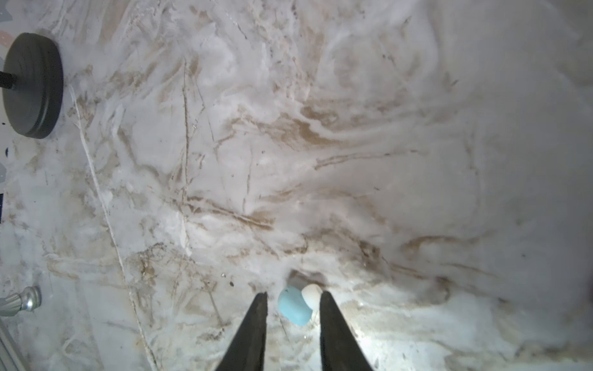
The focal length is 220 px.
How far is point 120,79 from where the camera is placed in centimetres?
20.1

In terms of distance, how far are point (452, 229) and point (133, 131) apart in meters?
0.251

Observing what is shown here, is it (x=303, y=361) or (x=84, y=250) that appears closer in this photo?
(x=303, y=361)

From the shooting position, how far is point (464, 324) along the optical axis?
105 millimetres

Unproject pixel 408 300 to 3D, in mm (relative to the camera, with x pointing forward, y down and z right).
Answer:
(113, 55, 57)

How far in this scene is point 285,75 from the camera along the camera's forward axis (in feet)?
0.445

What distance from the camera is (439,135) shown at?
10.5cm

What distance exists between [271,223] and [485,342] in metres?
0.120

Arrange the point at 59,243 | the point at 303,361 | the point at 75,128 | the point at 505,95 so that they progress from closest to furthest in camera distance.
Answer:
the point at 505,95 < the point at 303,361 < the point at 75,128 < the point at 59,243

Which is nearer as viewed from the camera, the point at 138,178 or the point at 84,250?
the point at 138,178

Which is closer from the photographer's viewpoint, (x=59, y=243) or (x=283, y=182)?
(x=283, y=182)

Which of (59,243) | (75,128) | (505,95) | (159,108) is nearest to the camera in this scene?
(505,95)

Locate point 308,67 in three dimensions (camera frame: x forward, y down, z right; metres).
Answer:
(0.130, -0.067, 0.007)

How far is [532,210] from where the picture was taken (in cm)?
9.4

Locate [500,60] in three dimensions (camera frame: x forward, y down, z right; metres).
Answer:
(0.096, -0.052, 0.090)

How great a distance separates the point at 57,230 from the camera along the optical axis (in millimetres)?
257

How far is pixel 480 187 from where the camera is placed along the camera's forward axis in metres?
0.100

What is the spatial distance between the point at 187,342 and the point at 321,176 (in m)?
0.169

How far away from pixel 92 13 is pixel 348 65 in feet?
0.912

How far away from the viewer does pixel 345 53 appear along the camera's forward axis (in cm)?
12.1

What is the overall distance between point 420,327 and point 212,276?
13.7cm

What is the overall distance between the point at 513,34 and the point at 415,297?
0.121 metres

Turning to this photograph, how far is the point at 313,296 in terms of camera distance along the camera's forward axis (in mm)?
128
